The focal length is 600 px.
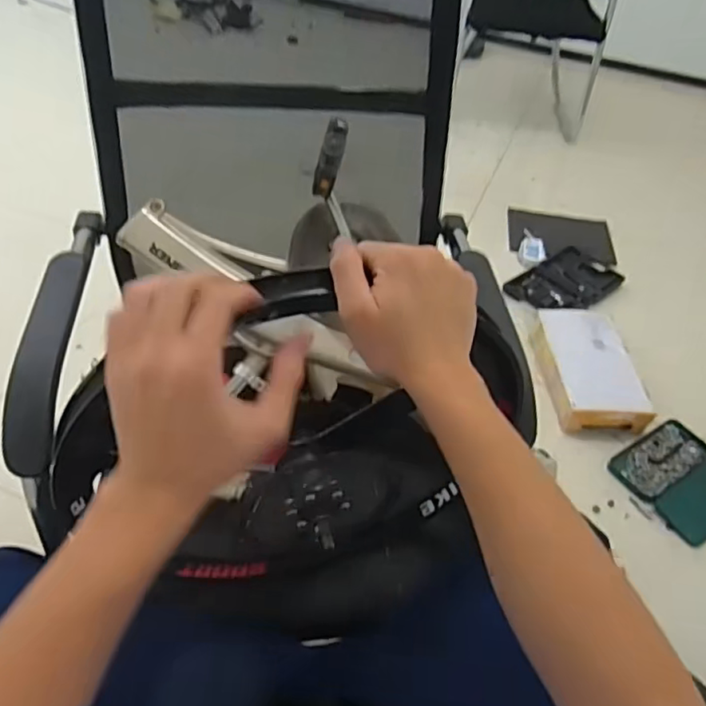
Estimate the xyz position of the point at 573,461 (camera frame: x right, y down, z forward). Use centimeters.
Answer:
(51.6, 25.5, 140.0)

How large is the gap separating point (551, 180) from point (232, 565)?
2.28 meters

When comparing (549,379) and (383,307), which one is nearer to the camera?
(383,307)

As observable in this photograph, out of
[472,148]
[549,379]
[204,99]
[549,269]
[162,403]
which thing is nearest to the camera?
[162,403]

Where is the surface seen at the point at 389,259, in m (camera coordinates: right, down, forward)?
(0.023, -0.059, 0.386)

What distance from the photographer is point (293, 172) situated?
0.82 metres

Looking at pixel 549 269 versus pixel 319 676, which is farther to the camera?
pixel 549 269

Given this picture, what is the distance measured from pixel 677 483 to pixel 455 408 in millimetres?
1211

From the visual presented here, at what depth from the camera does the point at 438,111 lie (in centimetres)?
77.0

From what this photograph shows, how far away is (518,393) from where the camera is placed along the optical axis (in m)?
0.55

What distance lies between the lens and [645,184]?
2357mm

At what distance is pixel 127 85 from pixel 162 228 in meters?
0.17

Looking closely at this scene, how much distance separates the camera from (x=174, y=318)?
0.32 meters

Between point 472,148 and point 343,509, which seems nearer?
point 343,509

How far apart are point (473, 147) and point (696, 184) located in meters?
0.84

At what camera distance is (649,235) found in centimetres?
213.1

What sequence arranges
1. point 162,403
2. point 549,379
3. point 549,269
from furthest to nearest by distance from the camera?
point 549,269 → point 549,379 → point 162,403

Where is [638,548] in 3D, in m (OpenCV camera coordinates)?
(0.600, 0.412, 1.254)

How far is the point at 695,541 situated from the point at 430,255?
1.20 metres

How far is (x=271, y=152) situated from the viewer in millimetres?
808

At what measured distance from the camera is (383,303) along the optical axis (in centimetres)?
38.0

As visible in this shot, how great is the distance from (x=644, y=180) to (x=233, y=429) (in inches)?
97.71

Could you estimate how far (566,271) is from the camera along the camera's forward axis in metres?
1.83
